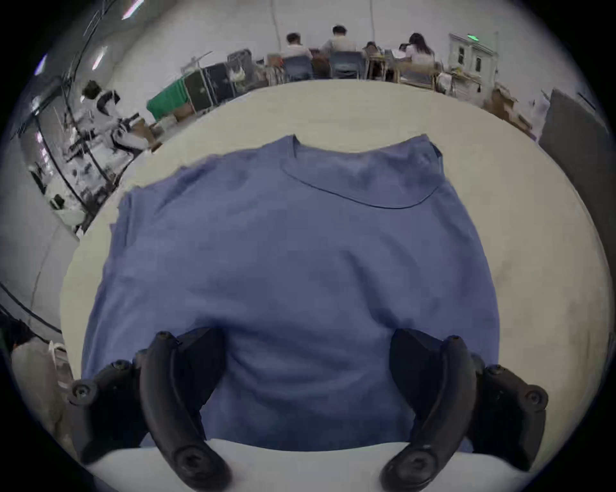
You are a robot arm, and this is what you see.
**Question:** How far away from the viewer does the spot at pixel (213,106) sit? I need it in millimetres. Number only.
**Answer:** 3259

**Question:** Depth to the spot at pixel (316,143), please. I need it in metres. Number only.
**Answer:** 0.210

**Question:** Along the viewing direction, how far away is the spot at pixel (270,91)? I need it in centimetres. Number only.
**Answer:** 66.1

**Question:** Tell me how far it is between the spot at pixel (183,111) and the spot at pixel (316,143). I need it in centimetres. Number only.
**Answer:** 786.6

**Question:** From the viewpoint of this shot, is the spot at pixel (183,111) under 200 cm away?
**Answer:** no

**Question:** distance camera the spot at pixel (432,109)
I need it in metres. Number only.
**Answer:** 0.325

